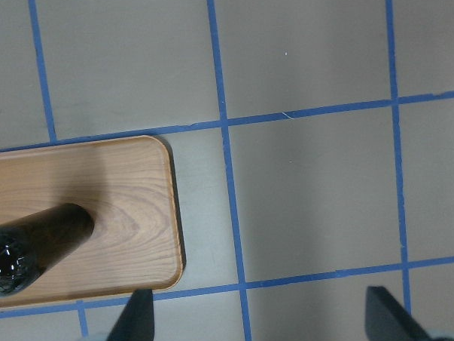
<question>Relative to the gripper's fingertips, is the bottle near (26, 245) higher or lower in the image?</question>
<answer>higher</answer>
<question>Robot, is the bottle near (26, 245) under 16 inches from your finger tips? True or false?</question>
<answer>true</answer>
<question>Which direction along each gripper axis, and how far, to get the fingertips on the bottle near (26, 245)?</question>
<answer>left: 8.4 inches, down: 1.4 inches and forward: 7.1 inches</answer>
